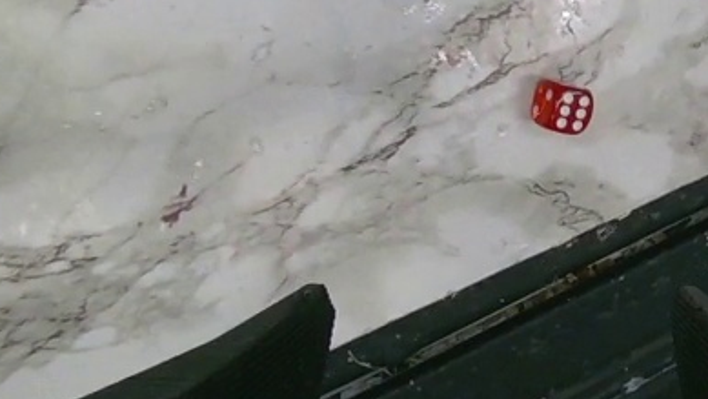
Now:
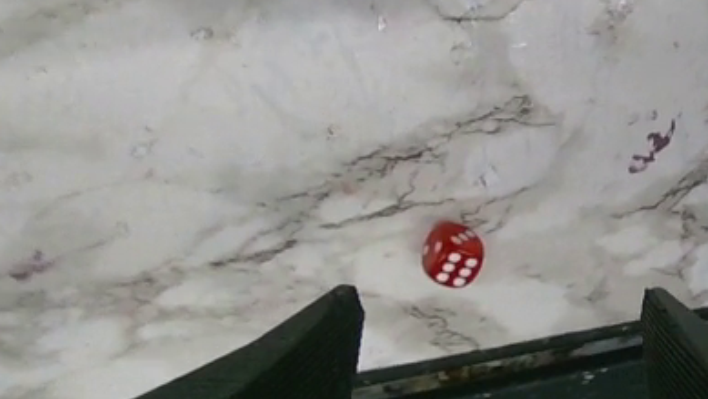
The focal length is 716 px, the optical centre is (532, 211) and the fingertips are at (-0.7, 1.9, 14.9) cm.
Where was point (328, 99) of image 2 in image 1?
out of view
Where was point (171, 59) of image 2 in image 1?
out of view
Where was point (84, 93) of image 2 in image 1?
out of view
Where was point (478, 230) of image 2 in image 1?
[576, 83]
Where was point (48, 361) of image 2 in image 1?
[207, 316]
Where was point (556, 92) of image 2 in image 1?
out of view
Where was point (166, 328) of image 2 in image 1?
[312, 255]
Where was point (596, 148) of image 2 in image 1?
out of view
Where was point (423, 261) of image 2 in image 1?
[536, 121]
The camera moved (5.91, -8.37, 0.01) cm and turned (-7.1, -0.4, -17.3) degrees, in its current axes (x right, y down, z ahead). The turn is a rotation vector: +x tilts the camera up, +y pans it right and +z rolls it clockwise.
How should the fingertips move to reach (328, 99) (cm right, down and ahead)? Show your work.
Match in image 1: out of view, so can't triangulate
Depth by eye ≈ 22.8 cm
Right of the camera = (x - centre x) · depth / focal length = (328 - 532) · 22.8 / 716 = -6.5 cm
Down from the camera = (y - centre y) · depth / focal length = (99 - 211) · 22.8 / 716 = -3.6 cm
From the fingertips = (right, down, depth) - fingertips = (-6.5, -3.6, 22.8) - (-0.7, 1.9, 14.9) = (-5.8, -5.5, 7.9) cm
Between the fingers? no
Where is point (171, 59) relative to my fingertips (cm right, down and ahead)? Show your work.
Match in image 1: out of view, so can't triangulate
Depth by eye ≈ 20.8 cm
Right of the camera = (x - centre x) · depth / focal length = (171 - 532) · 20.8 / 716 = -10.5 cm
Down from the camera = (y - centre y) · depth / focal length = (59 - 211) · 20.8 / 716 = -4.4 cm
From the fingertips = (right, down, depth) - fingertips = (-10.5, -4.4, 20.8) - (-0.7, 1.9, 14.9) = (-9.8, -6.3, 5.9) cm
Between the fingers? no
